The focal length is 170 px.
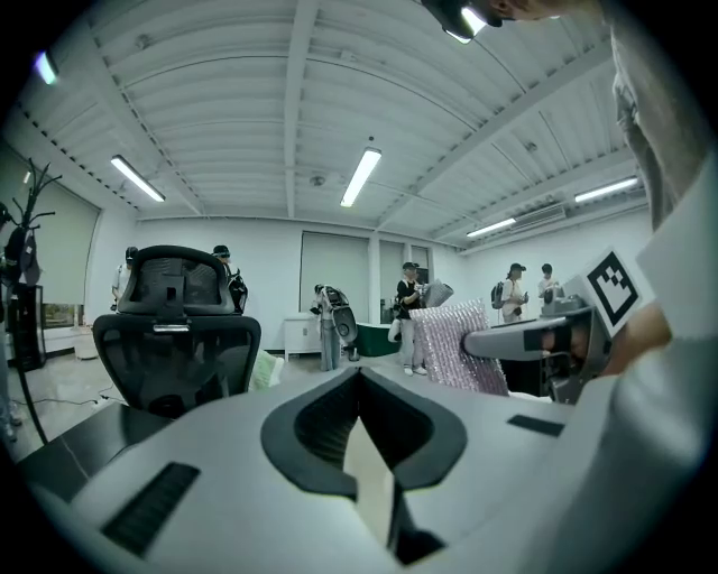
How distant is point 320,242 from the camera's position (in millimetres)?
3491

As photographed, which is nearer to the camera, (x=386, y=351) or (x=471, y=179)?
(x=471, y=179)

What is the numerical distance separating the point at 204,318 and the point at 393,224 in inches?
155.64

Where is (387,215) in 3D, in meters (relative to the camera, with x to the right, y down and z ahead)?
(0.590, -1.411, 3.242)

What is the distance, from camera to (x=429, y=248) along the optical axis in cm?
430.5

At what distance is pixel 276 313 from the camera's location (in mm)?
2991

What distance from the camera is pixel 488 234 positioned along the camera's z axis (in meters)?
3.781

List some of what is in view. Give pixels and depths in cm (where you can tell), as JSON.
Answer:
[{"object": "black office chair", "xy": [174, 338]}, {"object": "scrubber", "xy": [458, 348], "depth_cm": 15.4}]

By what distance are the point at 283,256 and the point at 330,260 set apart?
38.20 inches

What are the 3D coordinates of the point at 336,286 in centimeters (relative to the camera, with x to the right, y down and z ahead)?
(-47.3, 2.1, 353.8)

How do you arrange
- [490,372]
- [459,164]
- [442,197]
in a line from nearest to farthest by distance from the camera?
1. [490,372]
2. [459,164]
3. [442,197]

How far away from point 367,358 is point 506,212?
13.415 feet

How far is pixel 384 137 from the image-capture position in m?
1.544

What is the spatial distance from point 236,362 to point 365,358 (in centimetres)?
276.0

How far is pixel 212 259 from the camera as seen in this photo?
1.315 ft

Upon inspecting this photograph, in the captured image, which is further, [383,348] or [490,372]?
[383,348]

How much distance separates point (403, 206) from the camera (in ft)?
9.006

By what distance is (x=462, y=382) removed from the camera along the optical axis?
138 mm
